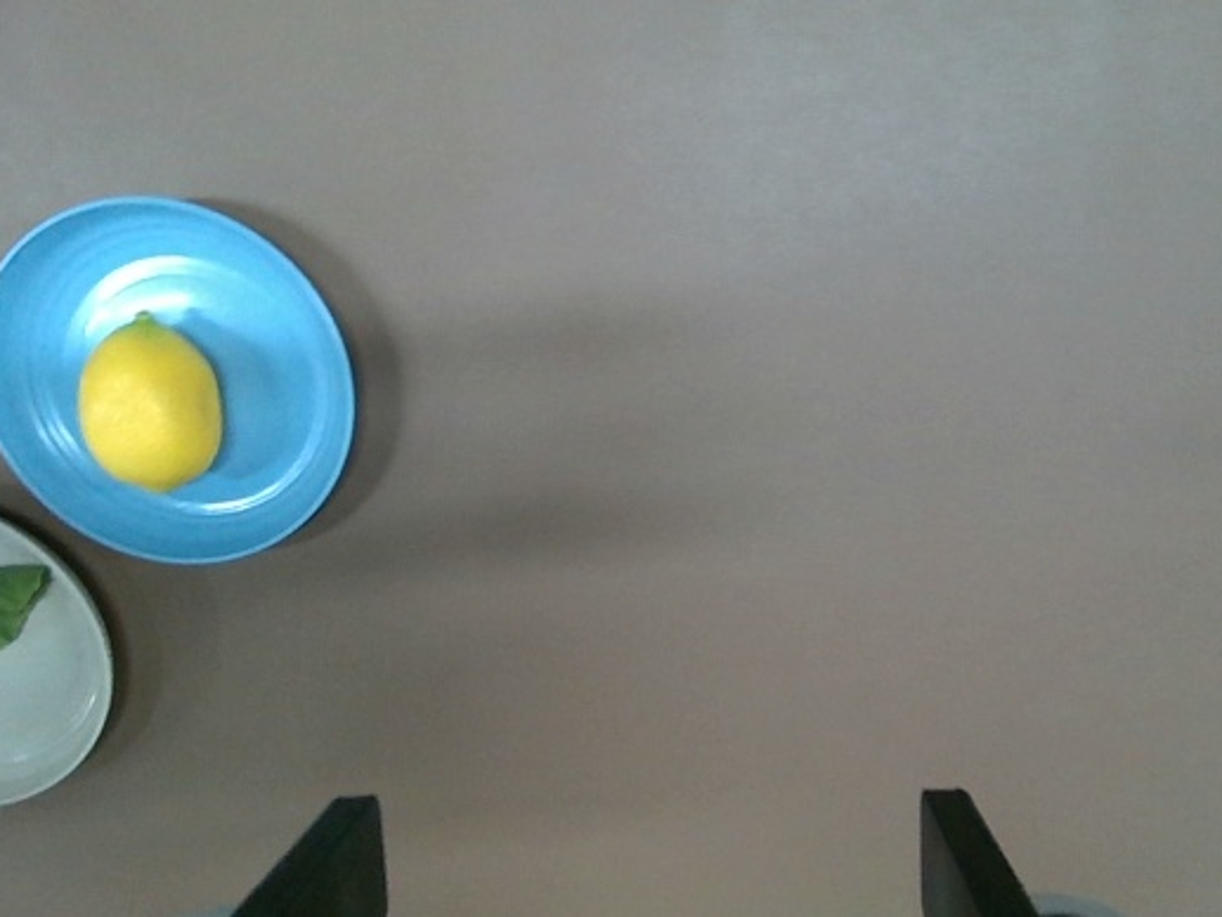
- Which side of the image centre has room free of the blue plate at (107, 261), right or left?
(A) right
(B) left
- (A) right
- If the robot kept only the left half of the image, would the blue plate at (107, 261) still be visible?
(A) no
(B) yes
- (B) yes
